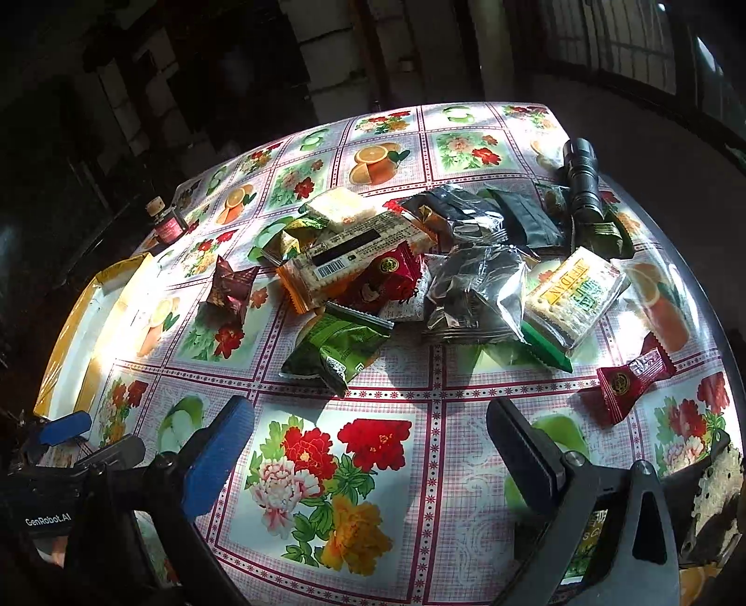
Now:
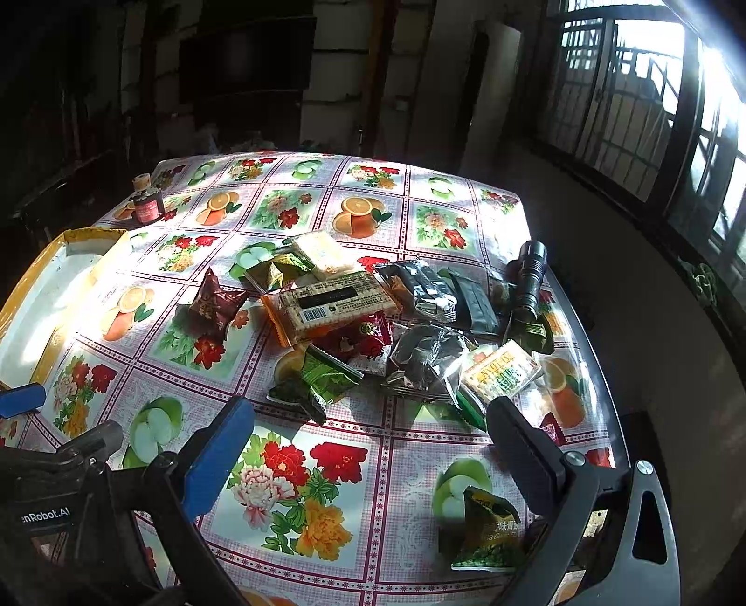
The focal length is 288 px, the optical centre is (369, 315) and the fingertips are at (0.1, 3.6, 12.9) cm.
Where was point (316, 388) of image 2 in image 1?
[332, 350]
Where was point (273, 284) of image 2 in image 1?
[289, 252]
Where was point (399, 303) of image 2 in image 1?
[434, 234]
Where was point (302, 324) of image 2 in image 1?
[317, 282]
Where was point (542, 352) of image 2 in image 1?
[621, 257]
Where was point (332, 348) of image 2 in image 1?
[354, 302]
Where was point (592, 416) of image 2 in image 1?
[696, 333]
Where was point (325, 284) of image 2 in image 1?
[342, 235]
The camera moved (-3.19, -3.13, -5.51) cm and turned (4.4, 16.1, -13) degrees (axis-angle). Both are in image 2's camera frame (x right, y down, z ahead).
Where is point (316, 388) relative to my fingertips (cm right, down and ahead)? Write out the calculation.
Match in image 1: (332, 350)
Lens distortion: small
Without the rotation = (332, 350) rotated by (-4.4, -16.1, 13) degrees = (233, 357)
Disparity in x = 233 - 316 = -83 px
Pixels from centre = 233 - 369 = -136 px
Depth = (focal length · move right - pixels from centre · move ahead) / disparity = (288 · (-3.19) - (-136) · (-5.51)) / (-83) = (-918.72 - 749.36) / (-83) = -1668.08 / (-83) = 20.1 cm
Right of the camera ≈ -3.9 cm
Down from the camera ≈ 5.3 cm
From the fingertips = (right, down, depth) - fingertips = (-3.9, 5.3, 20.1) - (0.1, 3.6, 12.9) = (-4.0, 1.7, 7.2) cm
Between the fingers? no
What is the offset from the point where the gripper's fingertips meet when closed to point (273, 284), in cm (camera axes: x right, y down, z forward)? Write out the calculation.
Match in image 1: (289, 252)
Lens distortion: small
Without the rotation = (289, 252) rotated by (-4.4, -16.1, 13) degrees = (211, 241)
Disparity in x = 211 - 273 = -62 px
Pixels from centre = 211 - 369 = -158 px
Depth = (focal length · move right - pixels from centre · move ahead) / disparity = (288 · (-3.19) - (-158) · (-5.51)) / (-62) = (-918.72 - 870.58) / (-62) = -1789.3 / (-62) = 28.9 cm
Right of the camera ≈ -10.0 cm
Down from the camera ≈ -3.2 cm
From the fingertips = (right, down, depth) - fingertips = (-10.0, -3.2, 28.9) - (0.1, 3.6, 12.9) = (-10.1, -6.8, 16.0) cm
Between the fingers? no
